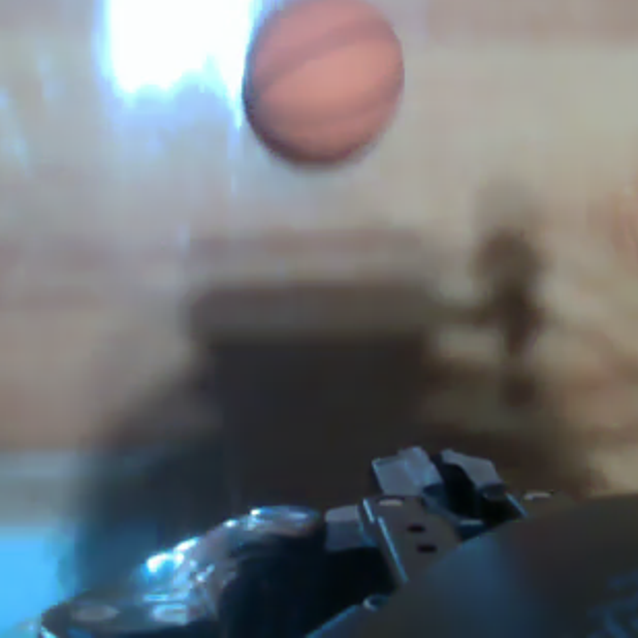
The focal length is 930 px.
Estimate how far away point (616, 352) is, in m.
0.401
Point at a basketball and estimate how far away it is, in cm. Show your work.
Position in the image: (323, 83)
Endpoints: (244, 77), (403, 77)
Span in the image = 403 − 244 = 159 px
Real span ≈ 5.7 cm
Distance from the camera = focal length × real span / span in the image = 930 × 5.7 / 159 = 33.3 cm
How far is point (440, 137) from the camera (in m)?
0.387
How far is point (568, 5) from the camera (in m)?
0.383
